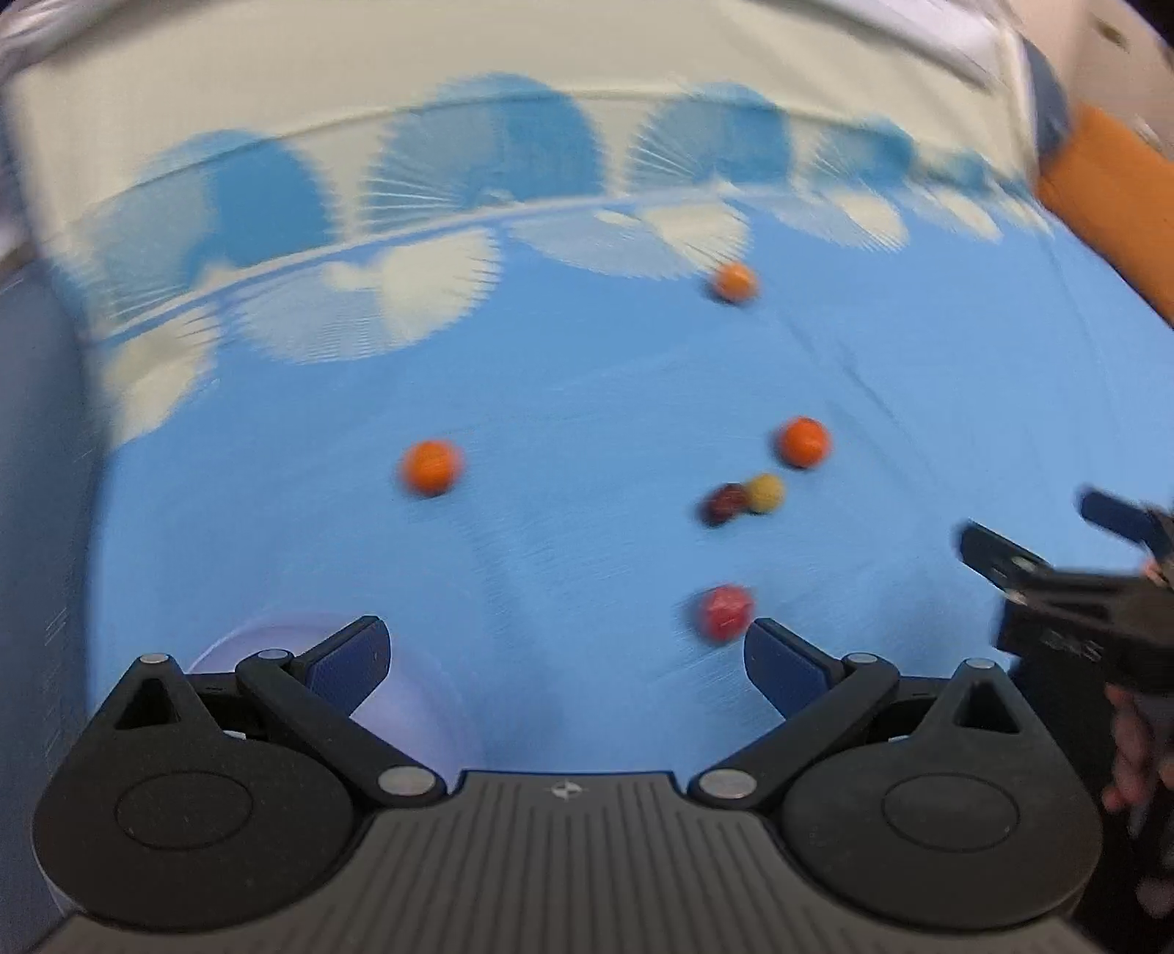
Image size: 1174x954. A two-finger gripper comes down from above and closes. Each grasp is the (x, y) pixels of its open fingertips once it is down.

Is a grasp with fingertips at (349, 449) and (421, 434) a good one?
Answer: No

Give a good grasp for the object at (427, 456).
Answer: [[394, 487], [471, 458]]

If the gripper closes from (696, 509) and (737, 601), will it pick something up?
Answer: No

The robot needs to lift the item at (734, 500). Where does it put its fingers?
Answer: [[727, 478], [752, 530]]

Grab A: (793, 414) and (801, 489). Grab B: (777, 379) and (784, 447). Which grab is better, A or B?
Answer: A

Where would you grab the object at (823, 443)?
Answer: [[766, 432], [834, 469]]

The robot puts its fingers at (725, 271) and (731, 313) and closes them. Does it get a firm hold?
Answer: Yes

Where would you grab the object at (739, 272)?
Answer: [[706, 295], [759, 291]]

